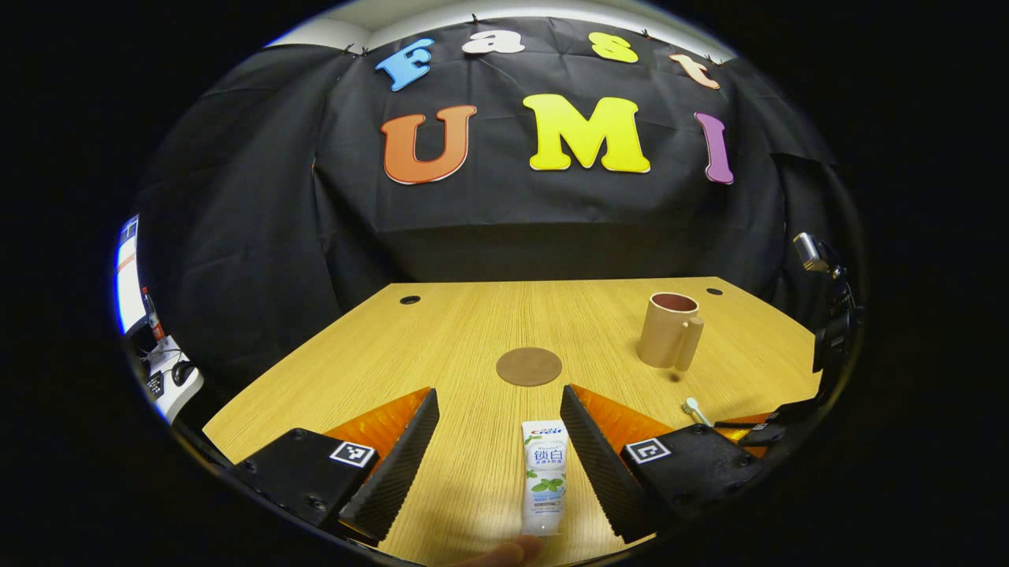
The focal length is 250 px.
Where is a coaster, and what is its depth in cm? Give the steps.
Location: (529, 367)
Edge pixels: (495, 367), (562, 367)
Apparent size = 562 - 495 = 67 px
Real size ≈ 9.5 cm
Distance = focal length · real size / apparent size = 250 · 9.5 / 67 = 35.4 cm
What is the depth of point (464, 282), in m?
0.721
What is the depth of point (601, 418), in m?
0.104
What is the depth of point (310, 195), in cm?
57.8
